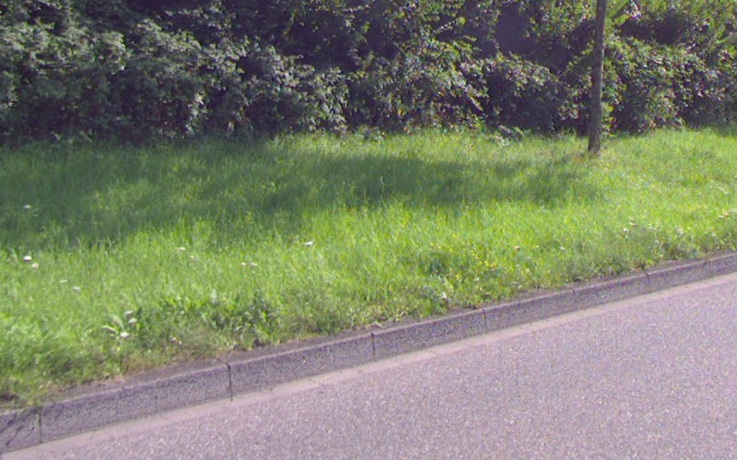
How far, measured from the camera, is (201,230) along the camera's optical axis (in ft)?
24.0

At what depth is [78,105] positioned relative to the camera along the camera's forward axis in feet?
36.9

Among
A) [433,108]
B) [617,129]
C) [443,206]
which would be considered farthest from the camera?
[617,129]

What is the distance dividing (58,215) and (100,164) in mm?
2616

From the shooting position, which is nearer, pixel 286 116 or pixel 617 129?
pixel 286 116

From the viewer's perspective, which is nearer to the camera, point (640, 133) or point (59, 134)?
point (59, 134)

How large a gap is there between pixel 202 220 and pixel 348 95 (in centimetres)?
724

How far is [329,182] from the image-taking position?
9568 millimetres

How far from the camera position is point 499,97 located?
679 inches

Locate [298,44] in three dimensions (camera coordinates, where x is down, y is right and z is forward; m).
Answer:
(-2.95, -1.17, 14.94)

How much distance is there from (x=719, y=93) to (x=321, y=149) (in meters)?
11.9

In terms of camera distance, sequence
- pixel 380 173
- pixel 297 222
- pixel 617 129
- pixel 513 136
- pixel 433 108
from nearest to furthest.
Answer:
pixel 297 222, pixel 380 173, pixel 433 108, pixel 513 136, pixel 617 129

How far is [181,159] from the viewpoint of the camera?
35.9ft

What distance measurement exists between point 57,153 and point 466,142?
23.5 ft

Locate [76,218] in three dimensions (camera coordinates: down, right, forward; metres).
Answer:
(-0.10, -2.50, 7.79)

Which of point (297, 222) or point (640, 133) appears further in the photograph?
point (640, 133)

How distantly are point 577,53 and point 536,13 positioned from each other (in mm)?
1346

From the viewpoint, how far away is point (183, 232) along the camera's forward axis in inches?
292

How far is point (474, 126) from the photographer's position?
15996 millimetres

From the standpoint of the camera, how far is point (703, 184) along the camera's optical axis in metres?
12.7

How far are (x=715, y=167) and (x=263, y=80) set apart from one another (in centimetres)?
719

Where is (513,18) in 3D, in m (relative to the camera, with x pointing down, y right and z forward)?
(-4.17, 2.98, 18.59)

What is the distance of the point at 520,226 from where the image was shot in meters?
7.98
